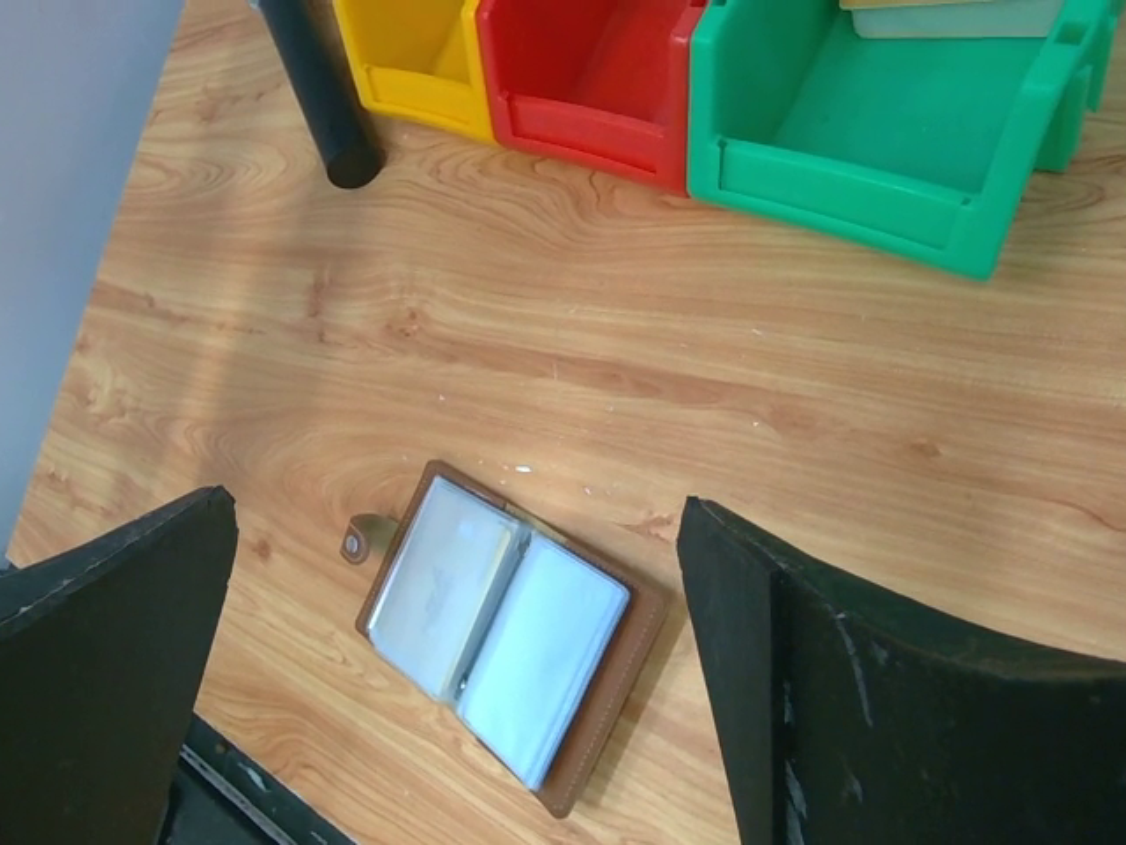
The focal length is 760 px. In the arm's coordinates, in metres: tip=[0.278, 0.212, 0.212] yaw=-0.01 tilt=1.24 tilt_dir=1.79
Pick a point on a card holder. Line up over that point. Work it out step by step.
Card holder: at (632, 638)
Where the gripper would land: (752, 579)
Error right in the image ≈ -0.046 m
Error up in the image ≈ -0.022 m
Image right, in the arm's axes = (cos(yaw), sin(yaw)) = (cos(-0.01), sin(-0.01)) = (1.000, -0.010)
Image up, in the arm's axes = (-sin(yaw), cos(yaw)) = (0.010, 1.000)
Move = error right × image right + error up × image up = -0.046 × (1.000, -0.010) + (-0.022) × (0.010, 1.000) = (-0.046, -0.022) m
Target = tip + move = (0.278, 0.212) + (-0.046, -0.022) = (0.232, 0.190) m
Length of the move = √((-0.046)² + (-0.022)²) = 0.051 m
Lined up already (within 0.02 m)? 0.051 ≥ 0.02, so no
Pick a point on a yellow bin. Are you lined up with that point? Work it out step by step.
Yellow bin: at (410, 36)
Where the gripper would land: (752, 579)
Error right in the image ≈ -0.158 m
Error up in the image ≈ 0.331 m
Image right, in the arm's axes = (cos(yaw), sin(yaw)) = (cos(-0.01), sin(-0.01)) = (1.000, -0.010)
Image up, in the arm's axes = (-sin(yaw), cos(yaw)) = (0.010, 1.000)
Move = error right × image right + error up × image up = -0.158 × (1.000, -0.010) + 0.331 × (0.010, 1.000) = (-0.155, 0.333) m
Target = tip + move = (0.278, 0.212) + (-0.155, 0.333) = (0.123, 0.545) m
Length of the move = √((-0.155)² + 0.333²) = 0.367 m
Lined up (within 0.02 m)? 0.367 ≥ 0.02, so no
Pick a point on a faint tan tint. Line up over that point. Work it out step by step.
Faint tan tint: at (504, 315)
Where the gripper would land: (752, 579)
Error right in the image ≈ -0.115 m
Error up in the image ≈ 0.146 m
Image right, in the arm's axes = (cos(yaw), sin(yaw)) = (cos(-0.01), sin(-0.01)) = (1.000, -0.010)
Image up, in the arm's axes = (-sin(yaw), cos(yaw)) = (0.010, 1.000)
Move = error right × image right + error up × image up = -0.115 × (1.000, -0.010) + 0.146 × (0.010, 1.000) = (-0.114, 0.147) m
Target = tip + move = (0.278, 0.212) + (-0.114, 0.147) = (0.164, 0.359) m
Length of the move = √((-0.114)² + 0.147²) = 0.186 m
Lined up already (within 0.02 m)? 0.186 ≥ 0.02, so no
